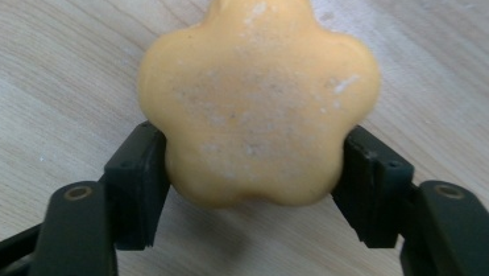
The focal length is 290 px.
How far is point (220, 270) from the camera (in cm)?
12.3
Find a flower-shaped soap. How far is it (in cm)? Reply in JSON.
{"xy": [258, 83], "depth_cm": 6.9}
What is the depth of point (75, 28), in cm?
9.6
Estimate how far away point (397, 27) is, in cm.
9.9
